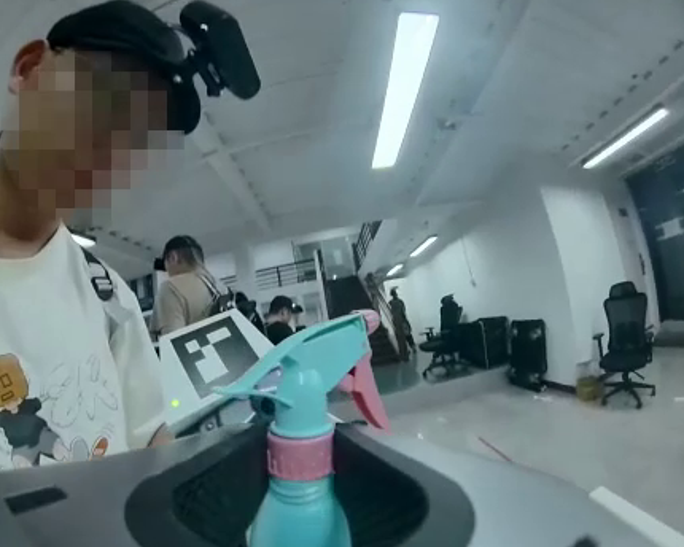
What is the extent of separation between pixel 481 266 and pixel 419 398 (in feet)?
7.86

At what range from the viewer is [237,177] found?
2200 mm

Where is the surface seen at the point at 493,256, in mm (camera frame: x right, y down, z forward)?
(2394, -309, 3598)

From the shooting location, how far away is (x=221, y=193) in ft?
8.26

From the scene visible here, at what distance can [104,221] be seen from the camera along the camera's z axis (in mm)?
2070

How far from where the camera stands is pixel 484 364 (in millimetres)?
3303

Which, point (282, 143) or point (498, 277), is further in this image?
point (498, 277)

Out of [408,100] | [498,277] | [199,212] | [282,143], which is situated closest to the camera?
[408,100]

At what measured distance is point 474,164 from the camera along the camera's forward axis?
292.6 centimetres

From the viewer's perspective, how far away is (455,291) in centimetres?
466.4

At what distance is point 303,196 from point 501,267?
10.089ft

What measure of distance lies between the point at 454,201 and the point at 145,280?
5671mm

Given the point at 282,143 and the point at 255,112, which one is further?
the point at 282,143

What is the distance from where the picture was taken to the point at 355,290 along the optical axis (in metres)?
7.30

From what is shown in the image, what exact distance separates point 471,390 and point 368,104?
3635 mm

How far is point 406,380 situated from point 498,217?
2.87 meters

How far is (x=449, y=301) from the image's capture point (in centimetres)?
408.6

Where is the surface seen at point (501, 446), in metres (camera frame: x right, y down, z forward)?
(1.527, 1.484, 1.690)

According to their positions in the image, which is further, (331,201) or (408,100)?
(331,201)

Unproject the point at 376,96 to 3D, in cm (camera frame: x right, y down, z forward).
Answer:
(30.9, -141.9, 175.9)

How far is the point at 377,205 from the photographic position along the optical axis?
3.49 meters

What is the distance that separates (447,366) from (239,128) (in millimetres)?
4324

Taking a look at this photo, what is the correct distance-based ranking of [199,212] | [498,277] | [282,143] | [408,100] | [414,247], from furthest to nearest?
[414,247], [498,277], [199,212], [282,143], [408,100]
